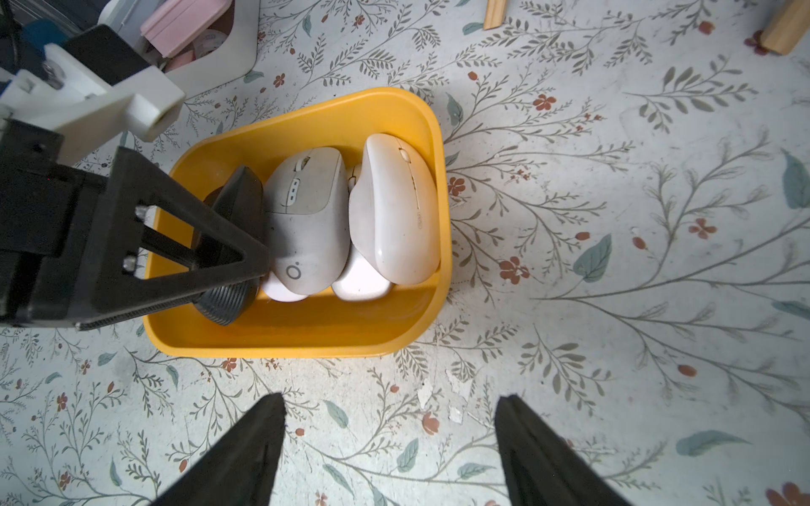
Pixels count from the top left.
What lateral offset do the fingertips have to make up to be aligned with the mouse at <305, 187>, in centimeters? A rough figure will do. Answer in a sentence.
The left-right offset of the mouse at <305, 187> with respect to the end effector is 6 cm to the left.
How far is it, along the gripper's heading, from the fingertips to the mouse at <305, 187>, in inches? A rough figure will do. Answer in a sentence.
Along where the gripper points, the separation between its tips and the mouse at <305, 187> is 5 in.
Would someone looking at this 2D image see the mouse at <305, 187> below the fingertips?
No.
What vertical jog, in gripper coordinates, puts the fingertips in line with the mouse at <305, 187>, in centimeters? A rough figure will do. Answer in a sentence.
The up/down move of the end effector in its own frame that lines it up with the mouse at <305, 187> is 3 cm up.
